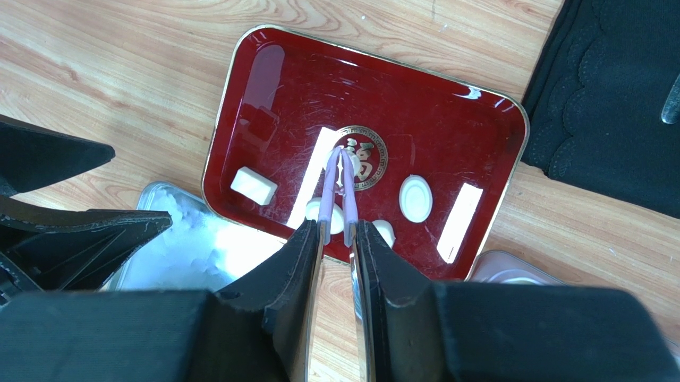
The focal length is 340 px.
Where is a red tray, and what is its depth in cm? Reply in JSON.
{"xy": [320, 96], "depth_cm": 29.0}
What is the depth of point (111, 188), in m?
0.34
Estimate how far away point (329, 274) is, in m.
0.31
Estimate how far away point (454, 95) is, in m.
0.27
